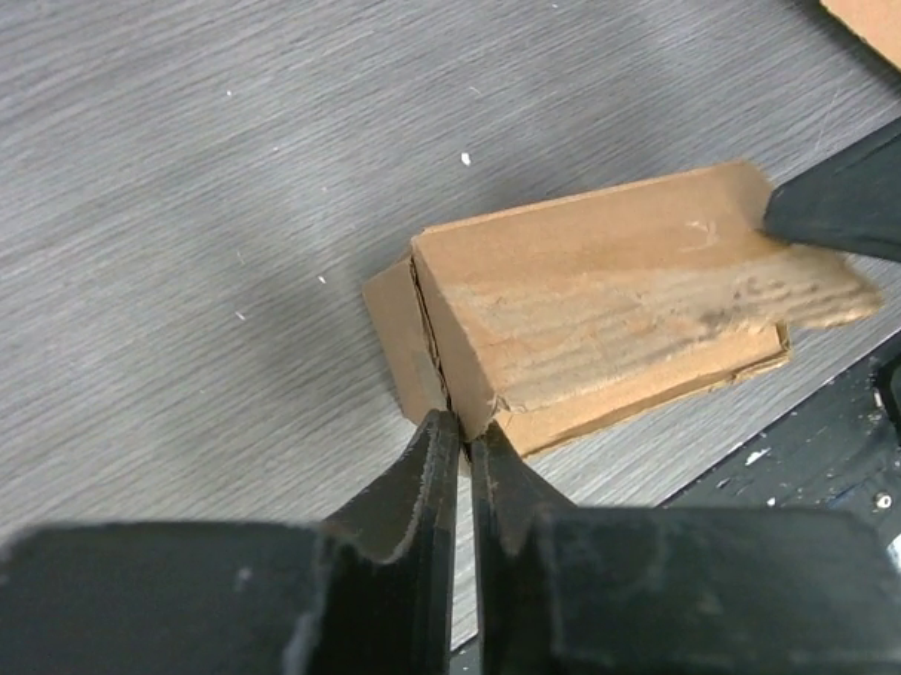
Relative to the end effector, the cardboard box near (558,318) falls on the right.
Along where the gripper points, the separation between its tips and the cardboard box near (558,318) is 8 millimeters.
